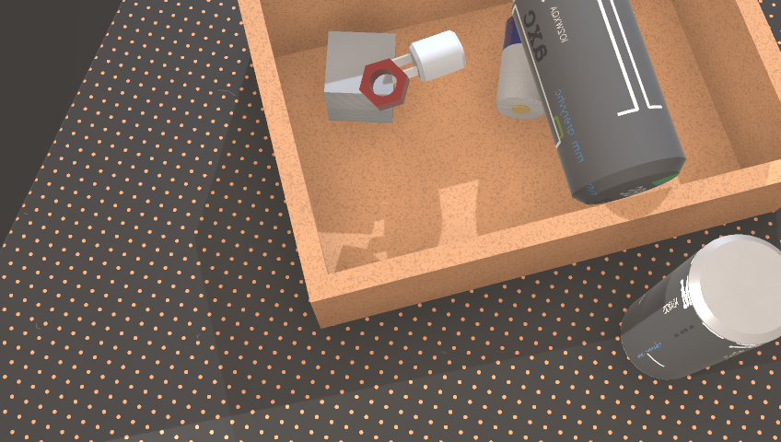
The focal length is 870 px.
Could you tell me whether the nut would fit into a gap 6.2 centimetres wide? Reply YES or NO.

YES

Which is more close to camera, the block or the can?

The can

